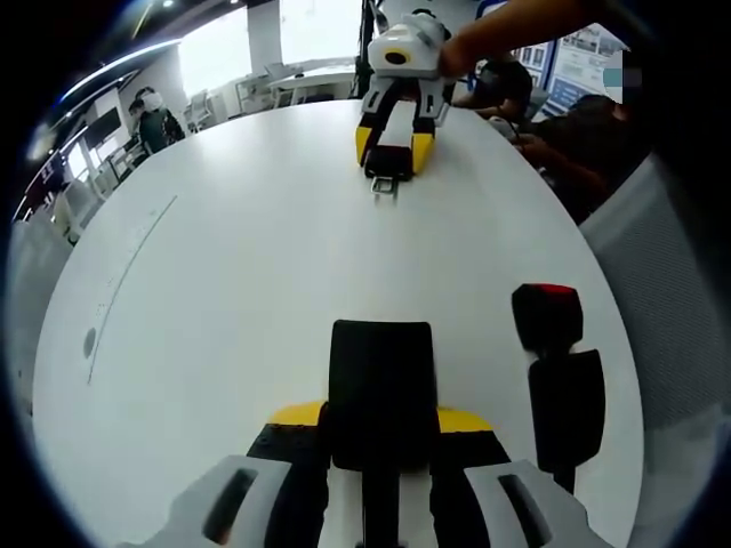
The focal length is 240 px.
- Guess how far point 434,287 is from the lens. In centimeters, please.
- 16.8 centimeters
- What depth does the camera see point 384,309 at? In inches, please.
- 6.2 inches
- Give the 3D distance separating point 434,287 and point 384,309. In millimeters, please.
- 40 millimeters
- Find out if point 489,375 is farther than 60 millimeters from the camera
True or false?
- true
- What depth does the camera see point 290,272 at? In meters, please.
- 0.174 meters
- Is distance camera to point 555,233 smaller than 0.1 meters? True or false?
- false
